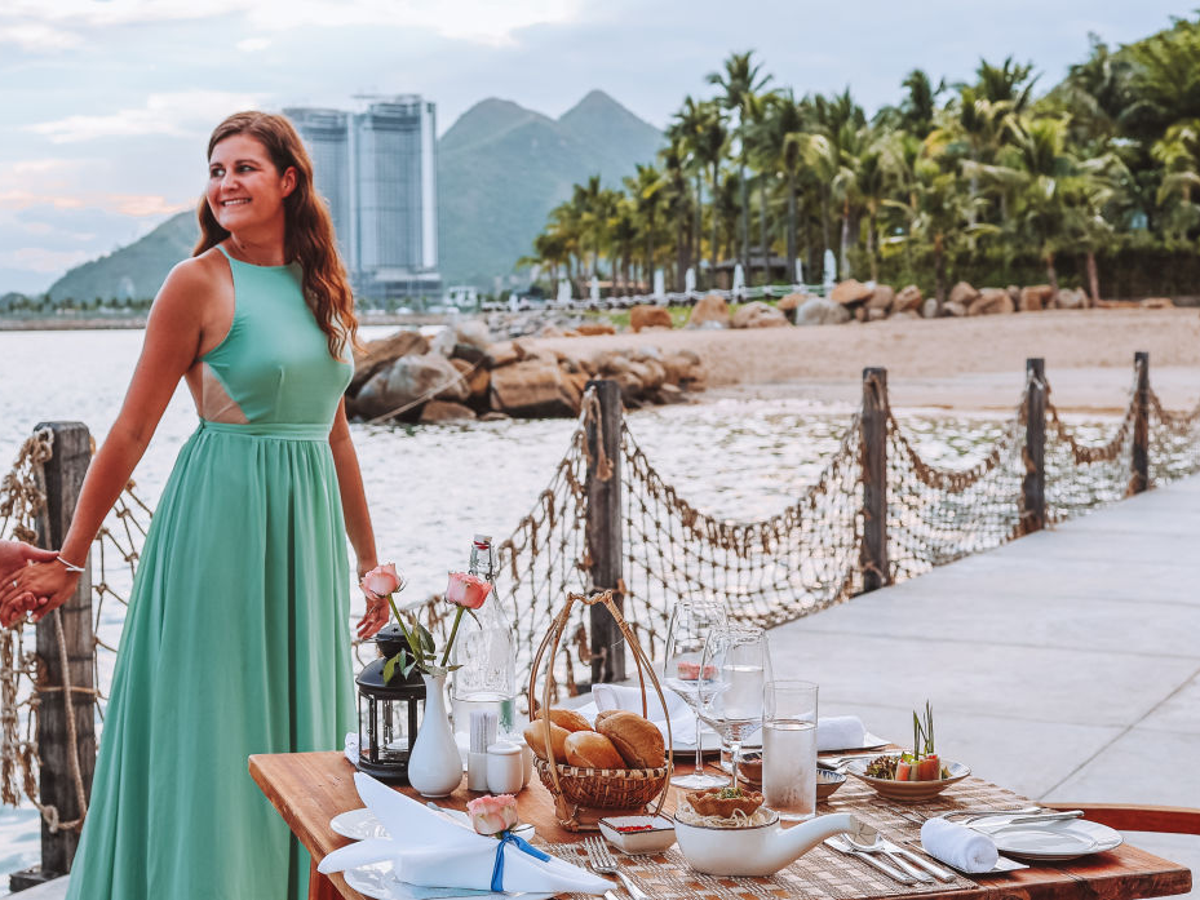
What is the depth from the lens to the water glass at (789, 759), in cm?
191.9
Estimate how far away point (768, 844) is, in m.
1.74
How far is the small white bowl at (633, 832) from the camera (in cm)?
185.1
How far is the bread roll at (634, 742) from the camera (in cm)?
194.4
